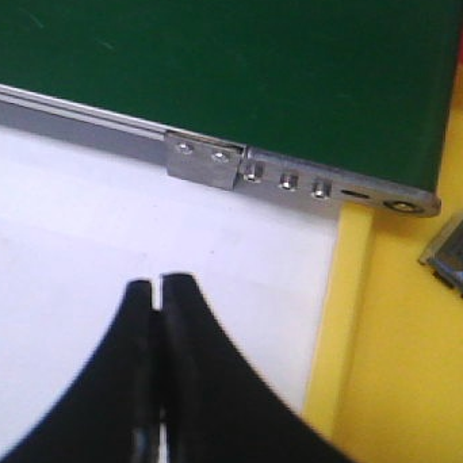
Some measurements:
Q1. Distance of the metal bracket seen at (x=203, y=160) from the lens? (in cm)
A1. 29.3 cm.

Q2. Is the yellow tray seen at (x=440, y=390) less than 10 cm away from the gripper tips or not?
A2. Nope.

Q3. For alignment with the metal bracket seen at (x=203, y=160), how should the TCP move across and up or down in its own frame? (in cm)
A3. Right by 1.7 cm / down by 3.7 cm.

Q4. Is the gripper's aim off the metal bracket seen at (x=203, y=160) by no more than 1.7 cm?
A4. Nope.

